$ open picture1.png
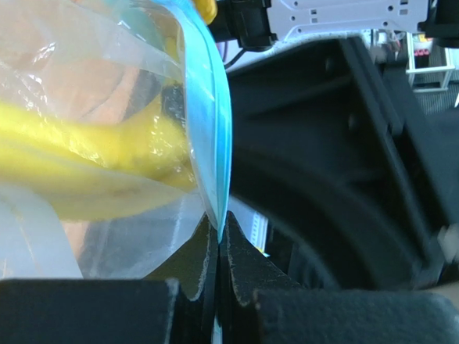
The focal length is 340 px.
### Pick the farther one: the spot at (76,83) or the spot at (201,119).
The spot at (76,83)

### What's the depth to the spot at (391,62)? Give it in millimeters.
Approx. 139 mm

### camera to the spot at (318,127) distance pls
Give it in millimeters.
Approx. 133 mm

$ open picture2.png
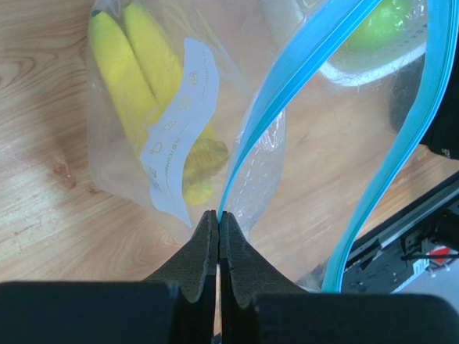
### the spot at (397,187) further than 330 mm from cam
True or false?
True

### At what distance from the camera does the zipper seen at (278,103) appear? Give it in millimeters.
Approx. 130 mm

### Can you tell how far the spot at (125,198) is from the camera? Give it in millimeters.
Approx. 345 mm

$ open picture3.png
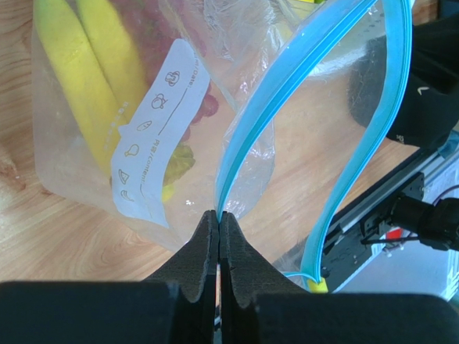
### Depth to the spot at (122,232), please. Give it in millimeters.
Approx. 351 mm

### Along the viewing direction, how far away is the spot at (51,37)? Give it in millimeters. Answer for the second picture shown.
Approx. 280 mm

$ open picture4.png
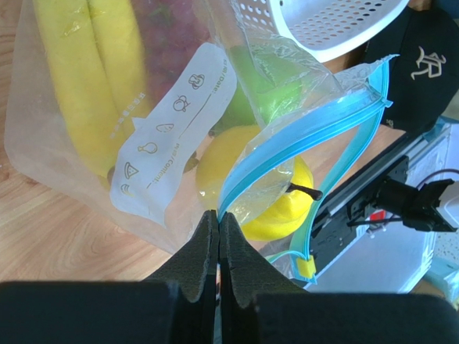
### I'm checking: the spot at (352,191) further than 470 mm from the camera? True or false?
True

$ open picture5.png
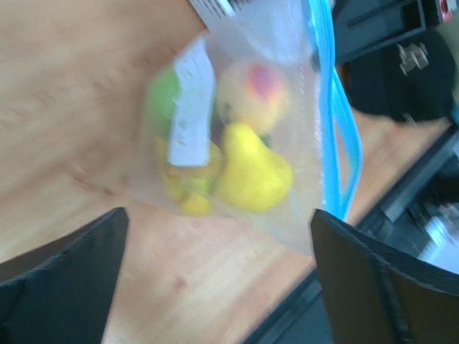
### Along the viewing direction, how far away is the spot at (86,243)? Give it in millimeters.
Approx. 103 mm

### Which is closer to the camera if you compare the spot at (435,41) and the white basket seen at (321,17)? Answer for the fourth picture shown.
The white basket seen at (321,17)

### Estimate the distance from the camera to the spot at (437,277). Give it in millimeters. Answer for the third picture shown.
Approx. 938 mm

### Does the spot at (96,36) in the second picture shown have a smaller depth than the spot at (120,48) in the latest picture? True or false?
True

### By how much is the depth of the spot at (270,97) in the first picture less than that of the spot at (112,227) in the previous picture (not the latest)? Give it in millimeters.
194 mm

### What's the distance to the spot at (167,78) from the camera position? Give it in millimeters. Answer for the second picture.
Approx. 293 mm

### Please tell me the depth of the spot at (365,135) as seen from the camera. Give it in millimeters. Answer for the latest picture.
Approx. 598 mm

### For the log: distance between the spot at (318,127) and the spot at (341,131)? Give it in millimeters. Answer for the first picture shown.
Approx. 9 mm

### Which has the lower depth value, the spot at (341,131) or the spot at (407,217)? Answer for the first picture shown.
The spot at (407,217)

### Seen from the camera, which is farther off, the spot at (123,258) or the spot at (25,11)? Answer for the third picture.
The spot at (123,258)

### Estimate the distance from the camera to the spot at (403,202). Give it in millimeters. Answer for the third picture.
Approx. 646 mm

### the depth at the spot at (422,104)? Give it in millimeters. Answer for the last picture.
Approx. 592 mm

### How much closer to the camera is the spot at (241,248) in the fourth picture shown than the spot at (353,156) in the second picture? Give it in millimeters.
392 mm

